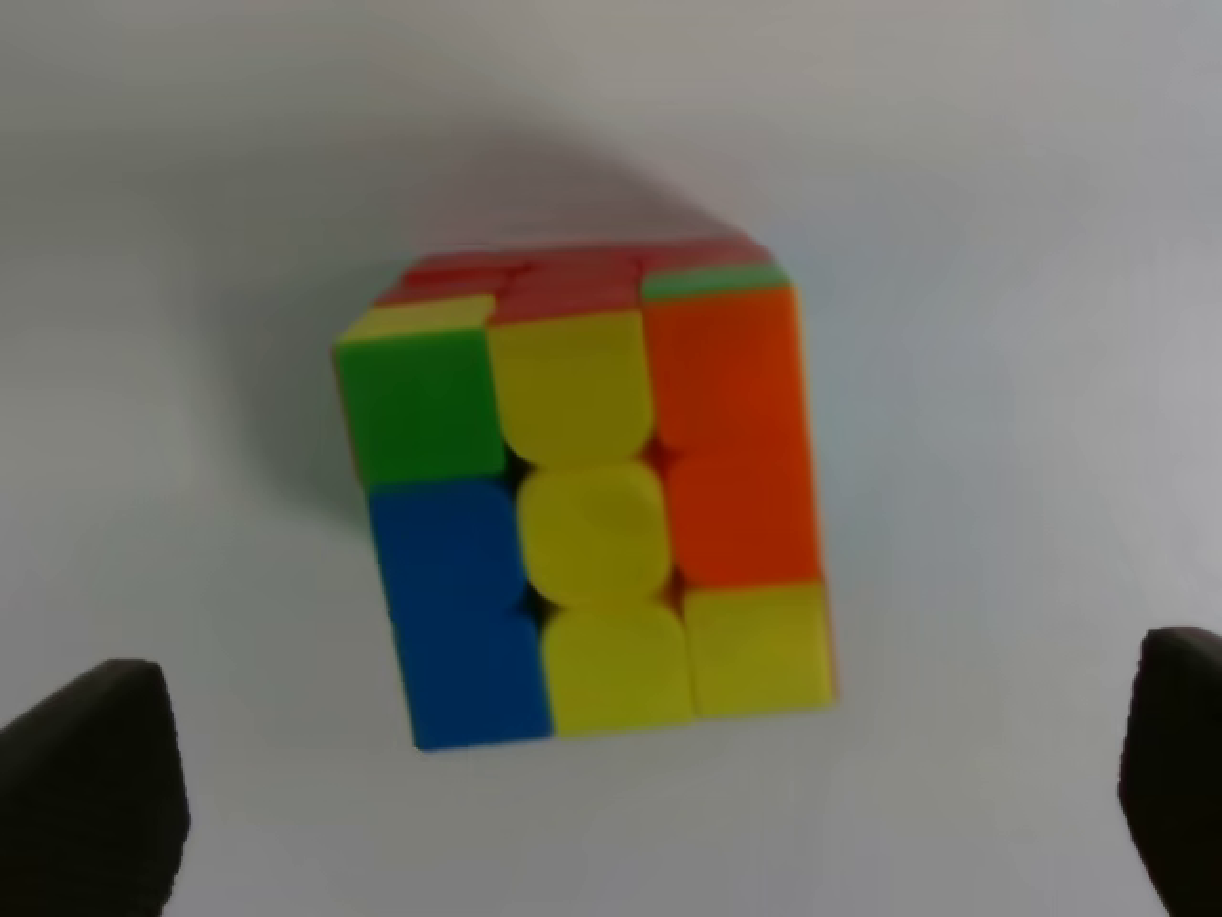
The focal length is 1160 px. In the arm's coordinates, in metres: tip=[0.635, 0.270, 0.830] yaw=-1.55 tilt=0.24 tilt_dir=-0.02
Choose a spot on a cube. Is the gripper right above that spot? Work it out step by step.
Cube: at (592, 518)
Going straight down, the gripper lands at: (643, 646)
Error right in the picture ≈ -0.006 m
Error up in the picture ≈ 0.017 m
Picture right, in the arm's axes = (cos(yaw), sin(yaw)) = (cos(-1.55), sin(-1.55)) = (0.021, -1.000)
Picture up, in the arm's axes = (-sin(yaw), cos(yaw)) = (1.000, 0.021)
Move = error right × picture right + error up × picture up = -0.006 × (0.021, -1.000) + 0.017 × (1.000, 0.021) = (0.017, 0.006) m
Target = tip + move = (0.635, 0.270) + (0.017, 0.006) = (0.652, 0.276) m
Length of the move = √(0.017² + 0.006²) = 0.018 m
Lined up (within 0.02 m)? 0.018 < 0.02, so yes
